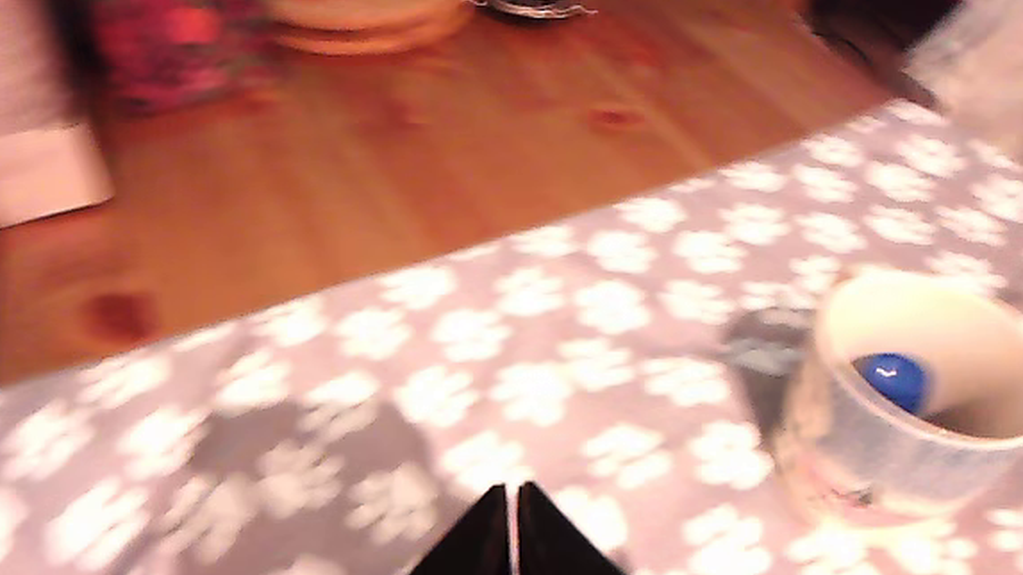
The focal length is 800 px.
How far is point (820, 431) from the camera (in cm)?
29.8
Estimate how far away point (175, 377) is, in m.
0.357
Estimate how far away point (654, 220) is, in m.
0.449
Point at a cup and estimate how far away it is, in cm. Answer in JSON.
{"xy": [863, 465], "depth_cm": 28.7}
